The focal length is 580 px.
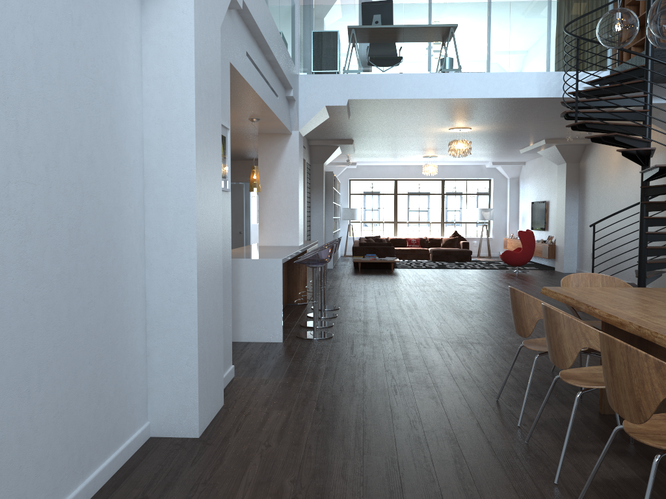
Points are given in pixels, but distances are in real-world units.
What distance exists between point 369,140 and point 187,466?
1062cm

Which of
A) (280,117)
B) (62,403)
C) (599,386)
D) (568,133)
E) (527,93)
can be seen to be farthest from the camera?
(568,133)

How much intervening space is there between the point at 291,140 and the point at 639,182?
643 cm

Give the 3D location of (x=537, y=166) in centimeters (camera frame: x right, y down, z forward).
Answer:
(585, -239, 1649)

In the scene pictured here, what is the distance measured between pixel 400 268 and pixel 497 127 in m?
4.76

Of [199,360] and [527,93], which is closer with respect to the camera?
[199,360]

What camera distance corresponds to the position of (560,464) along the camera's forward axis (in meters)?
2.79

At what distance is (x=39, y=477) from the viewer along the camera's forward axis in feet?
7.35

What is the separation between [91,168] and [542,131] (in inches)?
410

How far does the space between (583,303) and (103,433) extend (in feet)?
9.46

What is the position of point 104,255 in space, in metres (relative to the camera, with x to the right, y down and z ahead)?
(-1.11, 0.03, 2.79)

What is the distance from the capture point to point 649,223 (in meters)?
7.10

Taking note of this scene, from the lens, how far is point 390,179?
19184 mm

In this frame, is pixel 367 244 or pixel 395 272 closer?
pixel 395 272

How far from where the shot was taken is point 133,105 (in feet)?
10.3

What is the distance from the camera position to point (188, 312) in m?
3.32

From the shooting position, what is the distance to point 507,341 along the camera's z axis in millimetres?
5991

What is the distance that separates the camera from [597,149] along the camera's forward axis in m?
12.3

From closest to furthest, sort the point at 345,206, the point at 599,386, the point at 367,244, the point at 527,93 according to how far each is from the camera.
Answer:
the point at 599,386 < the point at 527,93 < the point at 367,244 < the point at 345,206

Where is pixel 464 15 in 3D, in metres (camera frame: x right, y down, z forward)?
(1.87, -3.34, 8.23)

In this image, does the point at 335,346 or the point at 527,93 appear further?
the point at 527,93

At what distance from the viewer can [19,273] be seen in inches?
82.9

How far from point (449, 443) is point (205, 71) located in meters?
2.60
